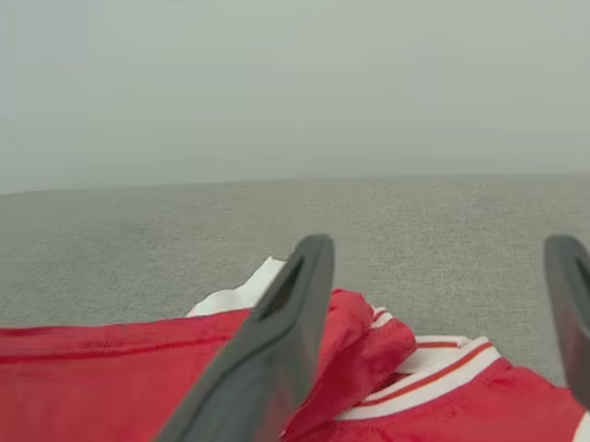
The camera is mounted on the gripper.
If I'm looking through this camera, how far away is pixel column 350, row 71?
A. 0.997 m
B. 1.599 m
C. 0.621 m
C
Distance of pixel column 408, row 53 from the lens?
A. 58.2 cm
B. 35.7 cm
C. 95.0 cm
A
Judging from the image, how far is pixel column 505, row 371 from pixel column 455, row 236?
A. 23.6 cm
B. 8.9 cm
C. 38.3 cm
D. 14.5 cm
D
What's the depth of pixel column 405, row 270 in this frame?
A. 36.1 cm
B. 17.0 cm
A
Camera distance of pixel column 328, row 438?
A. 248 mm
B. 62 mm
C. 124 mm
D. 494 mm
A
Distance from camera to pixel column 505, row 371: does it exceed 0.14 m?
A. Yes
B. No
A
